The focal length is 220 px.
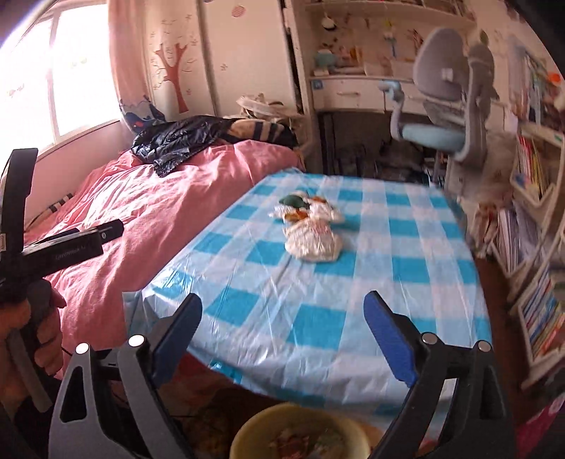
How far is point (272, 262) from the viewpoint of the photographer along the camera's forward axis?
323 millimetres

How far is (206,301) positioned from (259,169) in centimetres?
48.2

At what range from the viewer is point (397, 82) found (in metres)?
0.563

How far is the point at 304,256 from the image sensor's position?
31.5 centimetres

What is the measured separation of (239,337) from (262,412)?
0.615 feet

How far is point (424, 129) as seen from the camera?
60.1 cm

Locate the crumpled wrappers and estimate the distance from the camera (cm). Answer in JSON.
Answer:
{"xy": [310, 226], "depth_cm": 33.6}

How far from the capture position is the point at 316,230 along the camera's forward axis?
0.329 m

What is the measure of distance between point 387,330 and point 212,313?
0.714 feet

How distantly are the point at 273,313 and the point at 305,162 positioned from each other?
3.651ft

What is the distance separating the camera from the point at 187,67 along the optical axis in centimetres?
108.2

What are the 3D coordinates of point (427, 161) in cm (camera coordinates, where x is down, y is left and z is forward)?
(-55.0, -106.2, 126.1)

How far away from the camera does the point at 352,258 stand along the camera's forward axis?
0.308 m

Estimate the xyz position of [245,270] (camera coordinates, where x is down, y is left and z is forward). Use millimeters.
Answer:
(50, 54, 313)

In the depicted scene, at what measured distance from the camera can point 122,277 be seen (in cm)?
29.1

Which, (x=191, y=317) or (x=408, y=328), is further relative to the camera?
(x=191, y=317)

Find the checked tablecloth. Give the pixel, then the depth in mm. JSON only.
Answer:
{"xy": [353, 318], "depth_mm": 223}

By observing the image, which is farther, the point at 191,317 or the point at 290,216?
the point at 290,216

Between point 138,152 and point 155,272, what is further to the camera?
point 138,152
